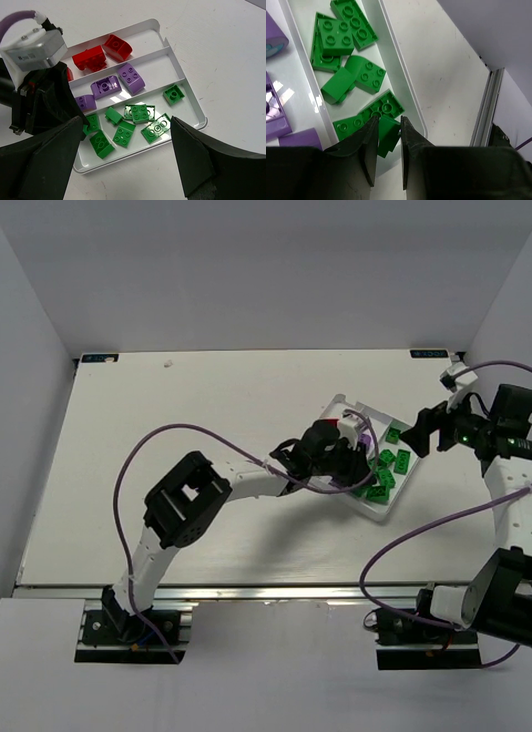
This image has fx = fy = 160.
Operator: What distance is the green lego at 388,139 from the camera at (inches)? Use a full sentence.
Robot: In camera coordinates, the green lego at 388,139 has a depth of 5.8 in.
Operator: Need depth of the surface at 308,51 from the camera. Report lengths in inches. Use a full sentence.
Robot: From the look of it, the surface at 308,51 is 7.1 in from the camera.
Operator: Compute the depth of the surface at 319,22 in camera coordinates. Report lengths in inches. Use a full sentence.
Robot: The image puts the surface at 319,22 at a depth of 6.4 in.
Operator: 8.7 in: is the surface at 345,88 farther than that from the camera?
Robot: No.
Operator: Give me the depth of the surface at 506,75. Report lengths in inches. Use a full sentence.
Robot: The estimated depth of the surface at 506,75 from the camera is 18.2 in.
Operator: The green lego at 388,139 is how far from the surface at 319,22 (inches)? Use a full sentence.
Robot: From the surface at 319,22 to the green lego at 388,139 it is 5.3 in.
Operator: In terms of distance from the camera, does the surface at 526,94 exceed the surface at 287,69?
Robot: Yes.
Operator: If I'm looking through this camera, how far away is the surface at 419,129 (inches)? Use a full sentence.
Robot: The distance from the camera to the surface at 419,129 comes out to 8.6 in.
